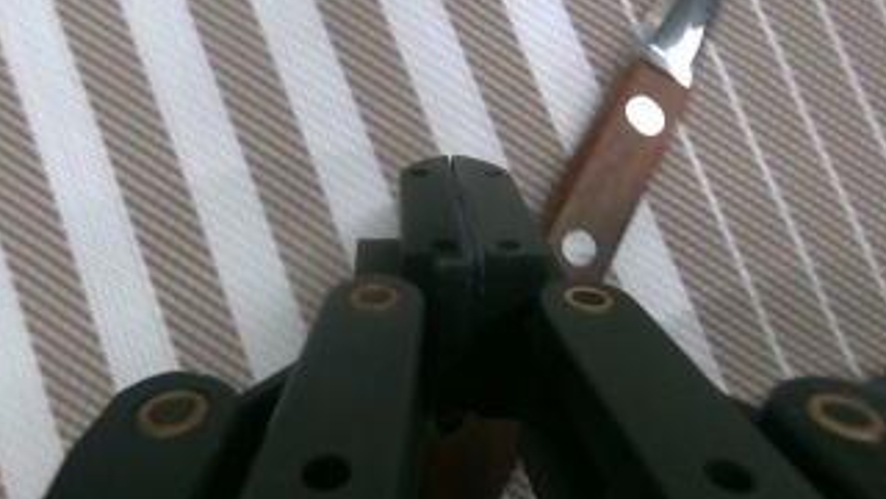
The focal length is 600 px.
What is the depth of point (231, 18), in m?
0.108
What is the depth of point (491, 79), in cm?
11.0
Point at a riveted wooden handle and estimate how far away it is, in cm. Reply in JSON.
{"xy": [588, 212], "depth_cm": 10.6}
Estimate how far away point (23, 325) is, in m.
0.098
